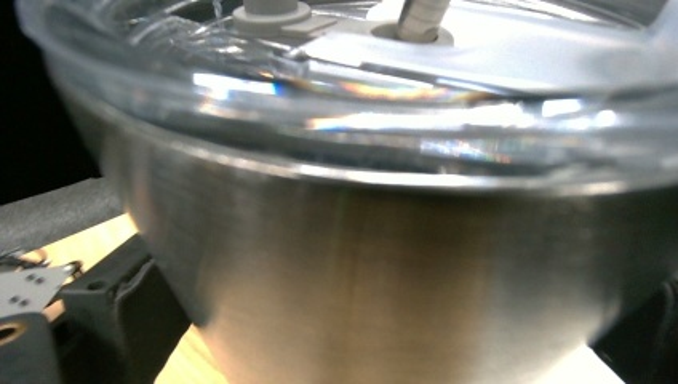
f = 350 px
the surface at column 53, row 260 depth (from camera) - 451 mm.
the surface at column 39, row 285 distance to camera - 304 mm.
